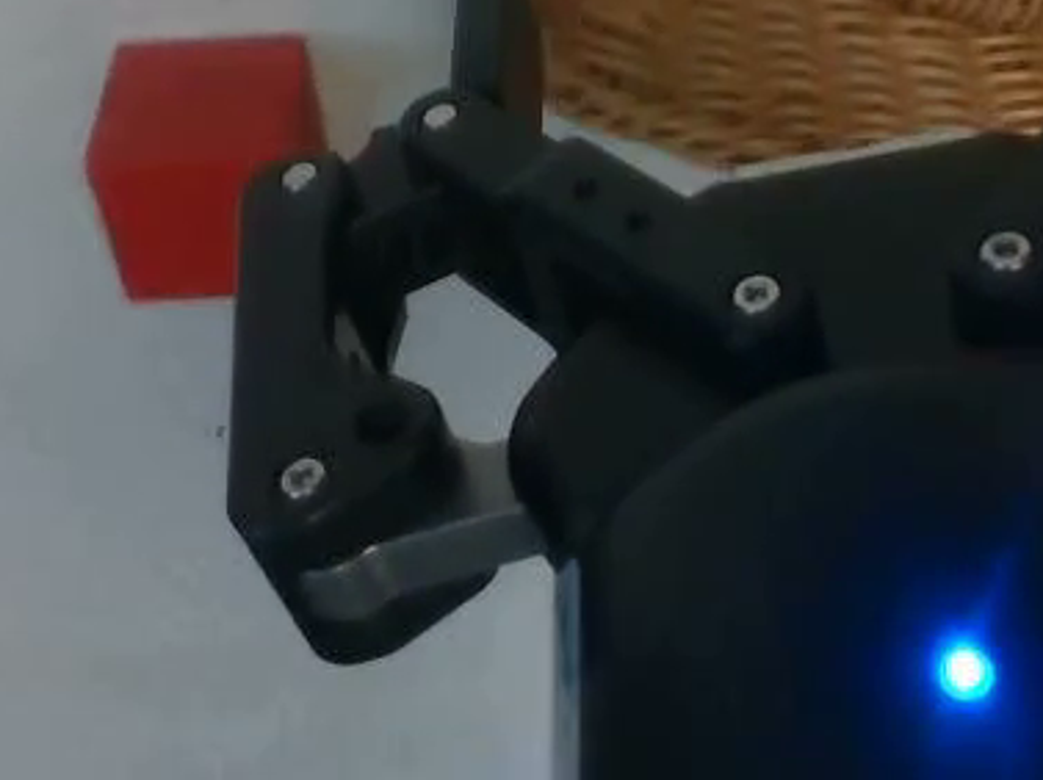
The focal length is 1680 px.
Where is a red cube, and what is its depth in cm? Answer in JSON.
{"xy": [195, 114], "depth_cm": 41.5}
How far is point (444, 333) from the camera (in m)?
0.51
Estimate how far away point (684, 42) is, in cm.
39.5
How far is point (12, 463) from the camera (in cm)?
54.3
